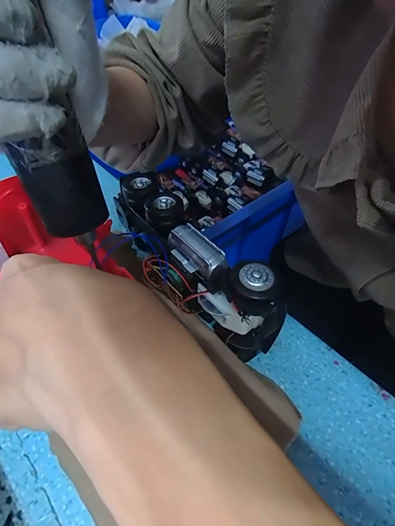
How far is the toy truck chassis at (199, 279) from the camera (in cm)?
25.5
